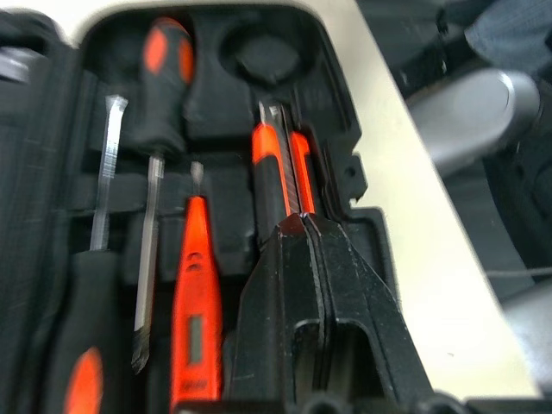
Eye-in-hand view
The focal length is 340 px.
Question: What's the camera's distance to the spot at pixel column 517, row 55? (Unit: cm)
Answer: around 71.7cm

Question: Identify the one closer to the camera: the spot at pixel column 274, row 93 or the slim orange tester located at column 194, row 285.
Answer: the slim orange tester located at column 194, row 285

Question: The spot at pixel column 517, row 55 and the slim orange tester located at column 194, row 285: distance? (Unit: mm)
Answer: around 877mm

